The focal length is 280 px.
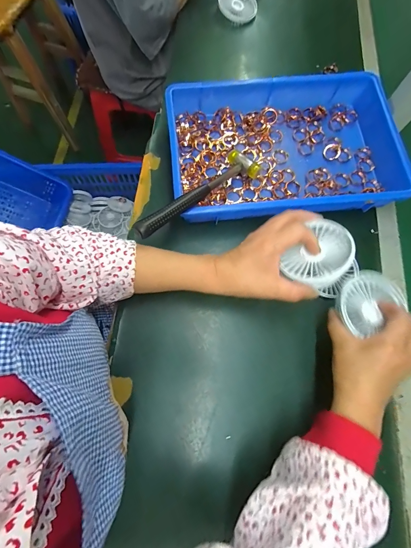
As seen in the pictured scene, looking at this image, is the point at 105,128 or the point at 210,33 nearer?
the point at 210,33

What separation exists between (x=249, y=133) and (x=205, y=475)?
0.535 metres

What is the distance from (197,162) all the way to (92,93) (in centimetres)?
64.7

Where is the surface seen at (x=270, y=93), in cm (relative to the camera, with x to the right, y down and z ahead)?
(11.3, -31.8, 47.8)

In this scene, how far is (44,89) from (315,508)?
1.447m

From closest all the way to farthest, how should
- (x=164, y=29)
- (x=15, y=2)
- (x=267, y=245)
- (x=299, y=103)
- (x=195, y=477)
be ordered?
(x=267, y=245), (x=195, y=477), (x=299, y=103), (x=164, y=29), (x=15, y=2)

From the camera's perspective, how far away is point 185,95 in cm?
46.9

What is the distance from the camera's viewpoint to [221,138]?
48.5 centimetres

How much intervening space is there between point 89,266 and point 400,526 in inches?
19.18

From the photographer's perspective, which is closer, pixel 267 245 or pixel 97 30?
pixel 267 245

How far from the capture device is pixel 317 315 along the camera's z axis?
429 mm

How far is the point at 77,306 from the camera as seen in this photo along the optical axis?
31.7cm

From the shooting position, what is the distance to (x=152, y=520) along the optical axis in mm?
364

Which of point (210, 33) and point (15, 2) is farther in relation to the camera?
point (15, 2)

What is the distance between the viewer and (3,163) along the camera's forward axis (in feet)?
2.593

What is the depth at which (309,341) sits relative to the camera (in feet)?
1.395

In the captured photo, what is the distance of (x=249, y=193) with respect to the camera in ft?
1.550

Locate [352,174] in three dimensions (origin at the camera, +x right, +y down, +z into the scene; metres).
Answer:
(0.252, -0.172, 0.482)

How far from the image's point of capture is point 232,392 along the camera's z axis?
431mm

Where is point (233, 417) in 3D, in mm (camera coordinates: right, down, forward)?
(39, 204, 417)

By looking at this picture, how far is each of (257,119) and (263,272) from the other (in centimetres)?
32.4

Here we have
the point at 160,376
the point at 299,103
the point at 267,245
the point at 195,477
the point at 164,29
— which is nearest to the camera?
the point at 267,245

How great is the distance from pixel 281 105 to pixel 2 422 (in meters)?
0.587
